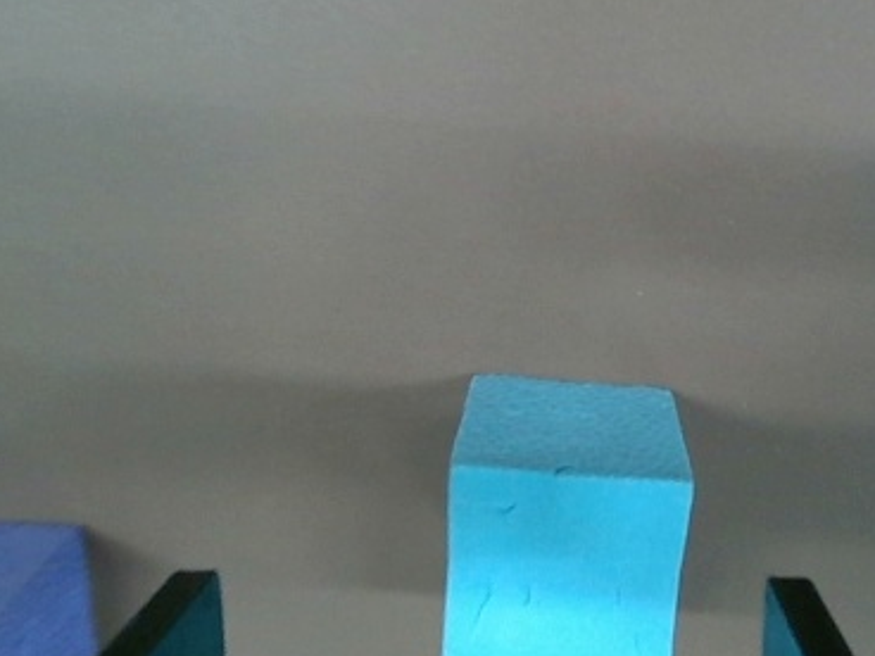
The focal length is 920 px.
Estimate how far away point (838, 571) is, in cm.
28.7
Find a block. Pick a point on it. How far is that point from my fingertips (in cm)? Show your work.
Where the fingertips would meet: at (501, 597), depth ≈ 16.4 cm
Block: at (569, 471), depth ≈ 21.8 cm
Forward = object depth - fingertip depth = 21.8 - 16.4 = 5.4 cm
Right of the fingertips ≈ 1.3 cm
Down from the fingertips ≈ -1.0 cm
Straight-line distance = √(forward² + right² + down²) = √(5.4² + 1.3² + (-1.0)²) = 5.6 cm
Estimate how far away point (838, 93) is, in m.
0.250
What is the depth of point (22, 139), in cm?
25.7
